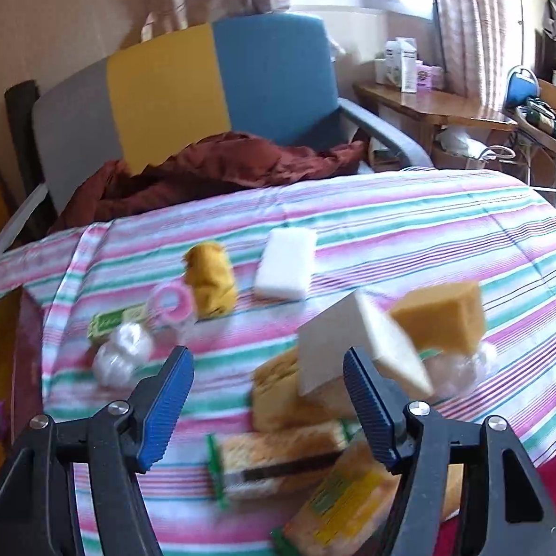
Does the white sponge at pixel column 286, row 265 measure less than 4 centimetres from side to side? No.
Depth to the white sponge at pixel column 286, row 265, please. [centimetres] 31.7
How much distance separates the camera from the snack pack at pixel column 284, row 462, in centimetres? 17.2
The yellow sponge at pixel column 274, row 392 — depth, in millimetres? 203
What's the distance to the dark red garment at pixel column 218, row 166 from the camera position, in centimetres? 54.4
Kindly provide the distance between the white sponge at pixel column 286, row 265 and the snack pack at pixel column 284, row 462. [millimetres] 203
